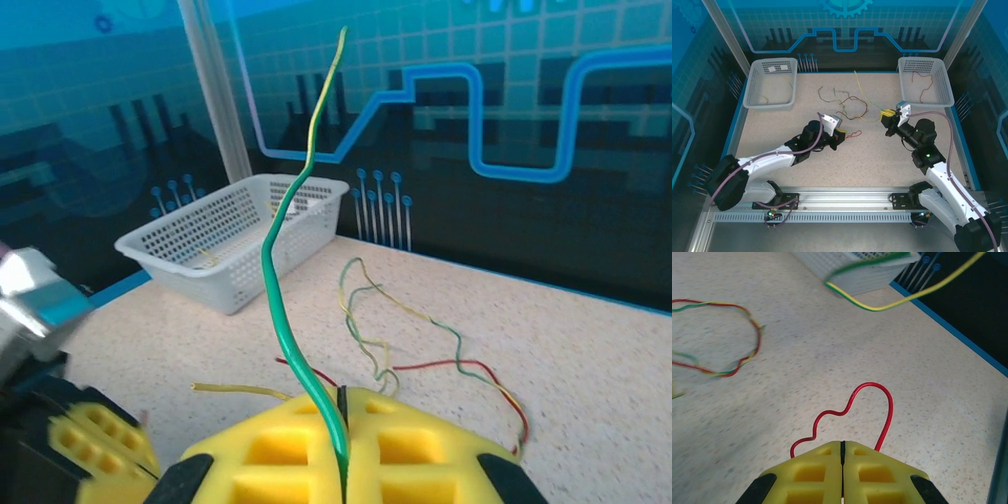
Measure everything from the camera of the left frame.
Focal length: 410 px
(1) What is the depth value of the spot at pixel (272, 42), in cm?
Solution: Approx. 72.9 cm.
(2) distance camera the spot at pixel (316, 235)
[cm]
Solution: Approx. 72.5 cm.
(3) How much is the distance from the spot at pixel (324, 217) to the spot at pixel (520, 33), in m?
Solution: Approx. 0.391 m.
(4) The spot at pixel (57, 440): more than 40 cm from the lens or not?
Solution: No.
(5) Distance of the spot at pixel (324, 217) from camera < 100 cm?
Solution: Yes.
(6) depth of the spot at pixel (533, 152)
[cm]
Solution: Approx. 52.7 cm.
